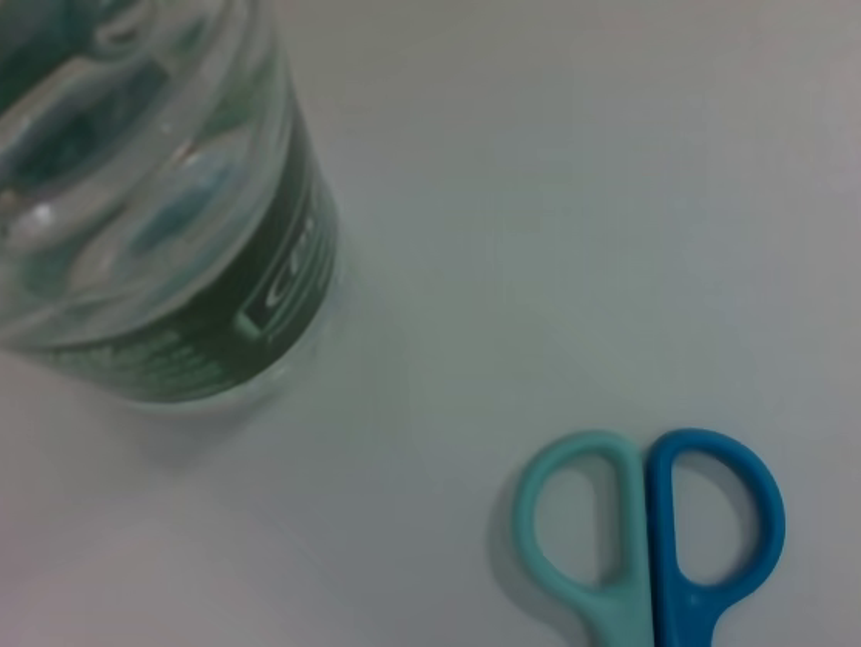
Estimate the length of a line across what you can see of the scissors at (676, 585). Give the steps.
Actual span: about 4.3 cm
Edge pixels: (539, 585), (759, 585)
Span in the image = 759 - 539 = 220 px
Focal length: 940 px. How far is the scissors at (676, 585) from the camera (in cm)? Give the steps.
Distance = focal length * actual span / span in the image = 940 * 4.3 / 220 = 18.4 cm
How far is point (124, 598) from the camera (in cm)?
19.2
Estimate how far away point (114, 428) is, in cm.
19.8
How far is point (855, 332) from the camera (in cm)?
19.9
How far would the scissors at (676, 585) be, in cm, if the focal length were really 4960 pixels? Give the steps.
Distance = focal length * actual span / span in the image = 4960 * 4.3 / 220 = 96.9 cm
